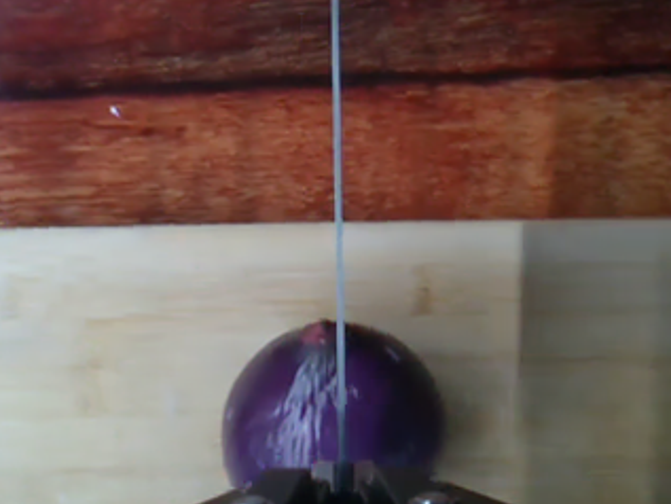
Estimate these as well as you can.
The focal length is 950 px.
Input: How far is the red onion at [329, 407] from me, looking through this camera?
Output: 334 millimetres
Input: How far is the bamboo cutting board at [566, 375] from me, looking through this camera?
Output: 402 millimetres
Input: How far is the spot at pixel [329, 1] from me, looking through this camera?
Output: 426 millimetres
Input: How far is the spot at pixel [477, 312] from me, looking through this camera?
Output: 403 millimetres
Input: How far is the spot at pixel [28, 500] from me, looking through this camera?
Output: 404 millimetres
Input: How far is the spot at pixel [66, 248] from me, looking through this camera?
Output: 407 millimetres
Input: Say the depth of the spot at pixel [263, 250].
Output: 406 millimetres
